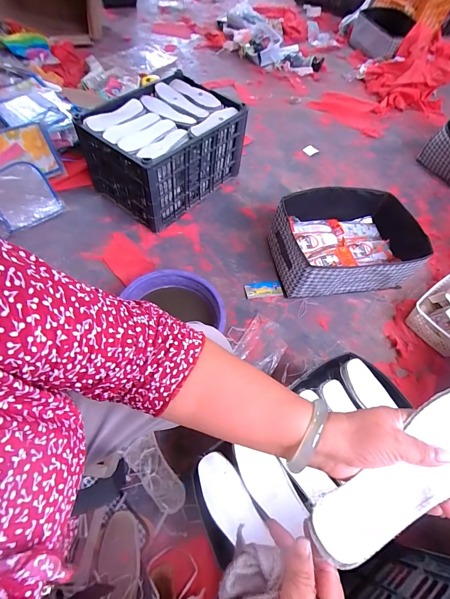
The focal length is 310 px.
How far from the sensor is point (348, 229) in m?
1.12

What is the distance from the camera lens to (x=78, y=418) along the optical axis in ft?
0.97

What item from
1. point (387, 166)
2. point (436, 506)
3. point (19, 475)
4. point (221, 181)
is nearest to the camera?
point (19, 475)

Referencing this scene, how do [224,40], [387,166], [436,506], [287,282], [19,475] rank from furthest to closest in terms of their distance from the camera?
[224,40], [387,166], [287,282], [436,506], [19,475]

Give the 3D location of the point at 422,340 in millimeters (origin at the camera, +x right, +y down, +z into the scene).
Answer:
(625, 131, 971)

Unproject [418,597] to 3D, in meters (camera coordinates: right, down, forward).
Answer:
(0.279, 0.432, 0.442)

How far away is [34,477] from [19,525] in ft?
0.10

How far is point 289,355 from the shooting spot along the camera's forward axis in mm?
894

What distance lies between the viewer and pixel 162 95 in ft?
3.79

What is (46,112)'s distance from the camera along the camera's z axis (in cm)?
130.7

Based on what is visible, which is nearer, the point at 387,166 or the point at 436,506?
the point at 436,506

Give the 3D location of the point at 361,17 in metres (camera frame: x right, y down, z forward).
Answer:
(0.916, -1.901, 2.060)

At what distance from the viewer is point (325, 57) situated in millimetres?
1975

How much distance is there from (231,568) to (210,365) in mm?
174

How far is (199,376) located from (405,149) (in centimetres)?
174.6

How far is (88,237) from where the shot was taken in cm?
112.5

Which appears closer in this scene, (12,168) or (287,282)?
(287,282)

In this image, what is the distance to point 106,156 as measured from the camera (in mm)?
1010

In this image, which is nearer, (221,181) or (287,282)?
(287,282)

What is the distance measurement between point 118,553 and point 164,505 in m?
0.12

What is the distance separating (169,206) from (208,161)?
8.60 inches

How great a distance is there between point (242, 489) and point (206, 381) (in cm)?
37.6

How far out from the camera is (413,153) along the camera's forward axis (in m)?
1.51
